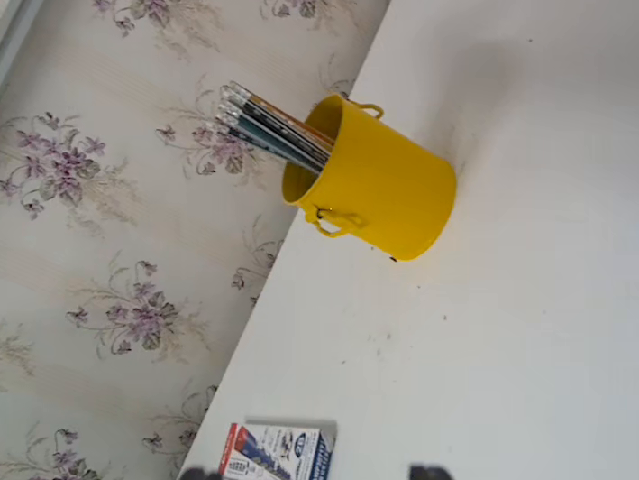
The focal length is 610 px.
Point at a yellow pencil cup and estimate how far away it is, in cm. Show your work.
Location: (382, 192)
Endpoints: (348, 234), (393, 130)
Size in the image = √((393 - 348)² + (234 - 130)²) = 113 px
Physical size ≈ 8.6 cm
Depth = focal length × physical size / size in the image = 610 × 8.6 / 113 = 46.4 cm
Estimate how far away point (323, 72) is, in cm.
83.4
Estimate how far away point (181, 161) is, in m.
0.777
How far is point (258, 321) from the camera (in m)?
0.727
